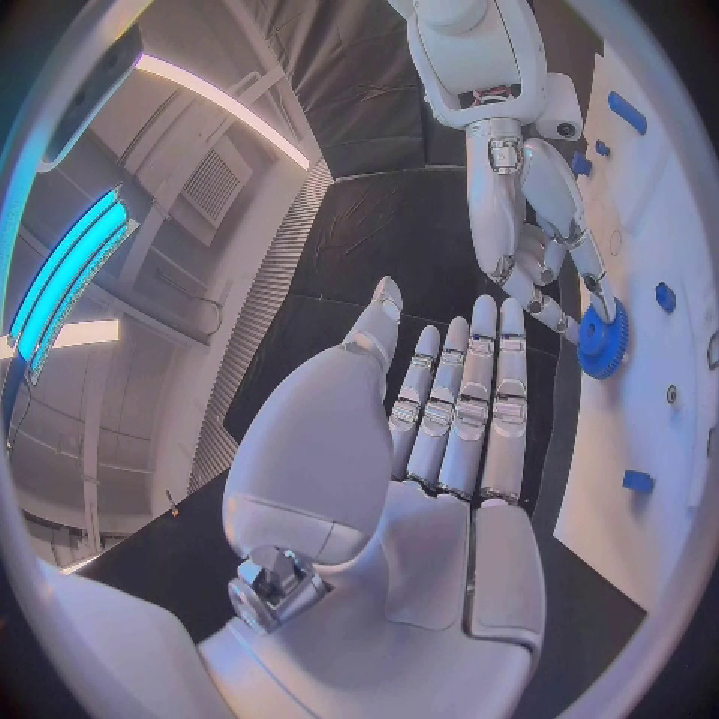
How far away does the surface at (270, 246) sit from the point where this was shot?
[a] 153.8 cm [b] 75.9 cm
a
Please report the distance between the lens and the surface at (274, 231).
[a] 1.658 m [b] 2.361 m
a
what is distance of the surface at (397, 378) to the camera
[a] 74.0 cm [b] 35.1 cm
a
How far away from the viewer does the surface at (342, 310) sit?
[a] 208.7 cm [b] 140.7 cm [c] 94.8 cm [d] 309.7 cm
c
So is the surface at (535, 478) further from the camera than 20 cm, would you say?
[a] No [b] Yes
b
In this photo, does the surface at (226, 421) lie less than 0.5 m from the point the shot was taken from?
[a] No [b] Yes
a
